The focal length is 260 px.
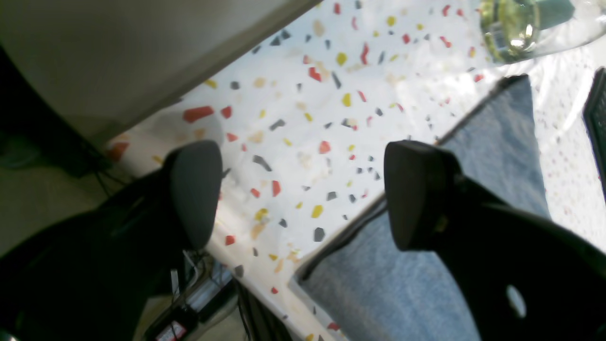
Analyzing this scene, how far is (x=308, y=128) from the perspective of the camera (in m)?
0.23

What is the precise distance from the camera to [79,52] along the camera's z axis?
0.16m

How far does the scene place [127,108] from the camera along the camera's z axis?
174 mm

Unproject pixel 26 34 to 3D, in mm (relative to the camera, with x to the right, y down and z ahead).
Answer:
(-169, -84, 150)

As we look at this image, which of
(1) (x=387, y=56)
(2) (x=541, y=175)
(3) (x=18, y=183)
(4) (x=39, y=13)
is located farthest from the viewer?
(3) (x=18, y=183)

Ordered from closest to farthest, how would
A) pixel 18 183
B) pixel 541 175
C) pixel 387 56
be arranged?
pixel 387 56, pixel 541 175, pixel 18 183

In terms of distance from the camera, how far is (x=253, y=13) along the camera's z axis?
202 mm

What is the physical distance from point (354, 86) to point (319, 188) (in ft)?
0.34

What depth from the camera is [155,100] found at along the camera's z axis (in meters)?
0.18

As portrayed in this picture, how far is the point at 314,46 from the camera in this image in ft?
0.72

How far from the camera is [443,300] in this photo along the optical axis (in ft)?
1.08

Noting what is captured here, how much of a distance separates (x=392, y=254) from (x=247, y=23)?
10.38 inches

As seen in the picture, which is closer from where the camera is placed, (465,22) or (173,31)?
(173,31)

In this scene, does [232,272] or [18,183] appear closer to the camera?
[232,272]

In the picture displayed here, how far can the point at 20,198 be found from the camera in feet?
2.48

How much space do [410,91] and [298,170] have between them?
0.508 feet

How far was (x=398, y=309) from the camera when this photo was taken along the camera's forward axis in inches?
11.58

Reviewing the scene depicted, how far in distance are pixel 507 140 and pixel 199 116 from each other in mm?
388

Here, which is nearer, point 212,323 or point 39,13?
point 39,13

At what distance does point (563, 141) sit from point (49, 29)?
644mm

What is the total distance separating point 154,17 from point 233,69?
62mm

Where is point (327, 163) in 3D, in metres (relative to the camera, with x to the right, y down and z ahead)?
(0.019, -0.010, 0.245)

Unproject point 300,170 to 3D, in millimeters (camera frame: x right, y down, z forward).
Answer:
(-7, -2, 234)
